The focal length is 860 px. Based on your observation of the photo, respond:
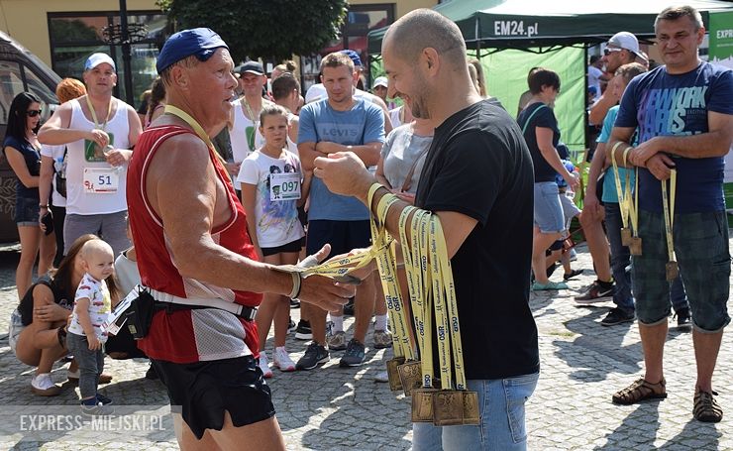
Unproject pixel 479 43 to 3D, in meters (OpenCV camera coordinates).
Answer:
(1.47, -2.36, 11.11)

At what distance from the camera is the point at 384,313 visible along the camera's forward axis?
6348mm

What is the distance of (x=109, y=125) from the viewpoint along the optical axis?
5.93 meters

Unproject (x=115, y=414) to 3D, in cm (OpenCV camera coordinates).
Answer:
(-146, 110, 499)

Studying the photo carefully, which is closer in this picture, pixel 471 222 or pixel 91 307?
pixel 471 222

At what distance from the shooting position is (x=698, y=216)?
4496 millimetres

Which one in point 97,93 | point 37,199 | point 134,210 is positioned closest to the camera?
point 134,210

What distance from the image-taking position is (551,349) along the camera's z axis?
20.0ft

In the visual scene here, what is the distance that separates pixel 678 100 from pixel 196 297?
2931 mm

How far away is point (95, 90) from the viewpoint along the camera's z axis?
5.92 metres

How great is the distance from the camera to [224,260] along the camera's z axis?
2.53 metres

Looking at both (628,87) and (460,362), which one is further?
(628,87)

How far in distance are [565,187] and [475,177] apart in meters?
6.14

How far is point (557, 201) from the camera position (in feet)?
25.3

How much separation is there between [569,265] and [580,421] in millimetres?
4020

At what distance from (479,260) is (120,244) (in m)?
4.15

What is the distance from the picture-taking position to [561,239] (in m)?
8.10

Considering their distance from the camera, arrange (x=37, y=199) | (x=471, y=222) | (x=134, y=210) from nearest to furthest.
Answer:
(x=471, y=222) → (x=134, y=210) → (x=37, y=199)

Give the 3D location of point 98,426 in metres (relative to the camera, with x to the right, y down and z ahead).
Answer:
(-1.51, 1.13, 4.83)

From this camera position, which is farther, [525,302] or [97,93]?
[97,93]

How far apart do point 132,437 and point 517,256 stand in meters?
2.94

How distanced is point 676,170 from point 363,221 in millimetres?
2187

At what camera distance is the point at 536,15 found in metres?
11.2
